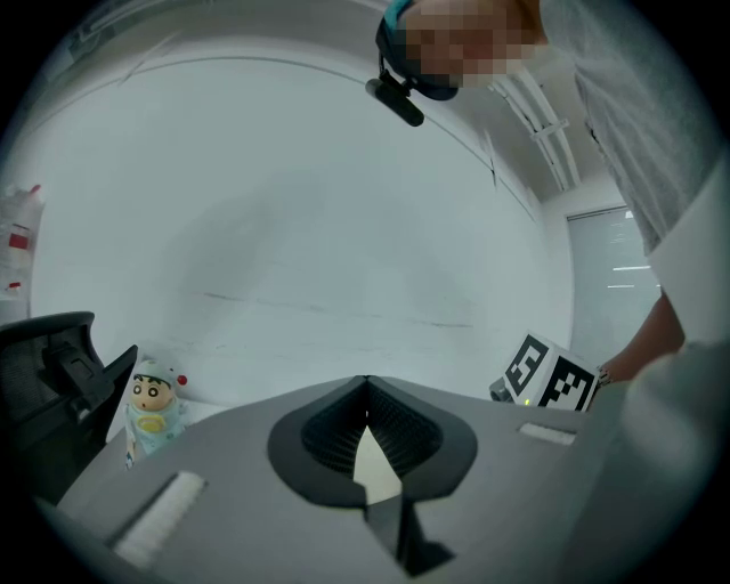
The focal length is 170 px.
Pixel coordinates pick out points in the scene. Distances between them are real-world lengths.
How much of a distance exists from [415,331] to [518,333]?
1.14 m

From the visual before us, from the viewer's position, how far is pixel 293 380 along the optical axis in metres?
0.45

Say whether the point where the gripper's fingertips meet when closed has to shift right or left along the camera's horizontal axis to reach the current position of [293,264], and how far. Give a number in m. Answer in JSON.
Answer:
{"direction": "left", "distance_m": 0.198}

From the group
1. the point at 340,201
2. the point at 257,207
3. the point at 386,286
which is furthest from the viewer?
the point at 386,286

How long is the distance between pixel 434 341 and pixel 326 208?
623mm

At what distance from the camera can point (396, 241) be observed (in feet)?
1.85

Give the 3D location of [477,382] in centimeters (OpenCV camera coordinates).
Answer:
(66.2, 54.5, 83.8)

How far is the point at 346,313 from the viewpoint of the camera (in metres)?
0.50

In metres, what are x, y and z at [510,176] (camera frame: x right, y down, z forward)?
(1.181, -0.930, 0.992)

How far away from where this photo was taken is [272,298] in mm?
419

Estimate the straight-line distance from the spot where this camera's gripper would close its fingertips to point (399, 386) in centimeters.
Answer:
2.1

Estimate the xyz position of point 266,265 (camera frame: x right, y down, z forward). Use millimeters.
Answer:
(-256, -66, 409)

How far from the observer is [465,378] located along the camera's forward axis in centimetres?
77.8

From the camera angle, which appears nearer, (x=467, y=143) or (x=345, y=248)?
(x=345, y=248)

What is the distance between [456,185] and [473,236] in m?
0.26

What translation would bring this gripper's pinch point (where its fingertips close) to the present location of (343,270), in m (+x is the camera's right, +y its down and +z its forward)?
(-0.069, -0.110, 0.384)

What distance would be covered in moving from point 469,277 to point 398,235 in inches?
17.02

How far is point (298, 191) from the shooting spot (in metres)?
0.43

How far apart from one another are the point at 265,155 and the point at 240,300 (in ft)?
1.36

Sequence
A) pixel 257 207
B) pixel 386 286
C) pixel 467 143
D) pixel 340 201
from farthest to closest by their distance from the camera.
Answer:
pixel 467 143, pixel 386 286, pixel 340 201, pixel 257 207

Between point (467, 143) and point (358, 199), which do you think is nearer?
point (358, 199)

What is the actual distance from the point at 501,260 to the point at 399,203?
30.81 inches

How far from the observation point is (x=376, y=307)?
544mm

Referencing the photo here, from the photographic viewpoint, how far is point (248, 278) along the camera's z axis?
392 mm

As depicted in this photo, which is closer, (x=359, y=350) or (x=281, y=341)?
(x=281, y=341)

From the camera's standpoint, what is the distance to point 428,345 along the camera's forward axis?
2.103ft

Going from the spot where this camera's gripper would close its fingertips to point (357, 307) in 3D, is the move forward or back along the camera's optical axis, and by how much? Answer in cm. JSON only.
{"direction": "forward", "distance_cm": 40.7}
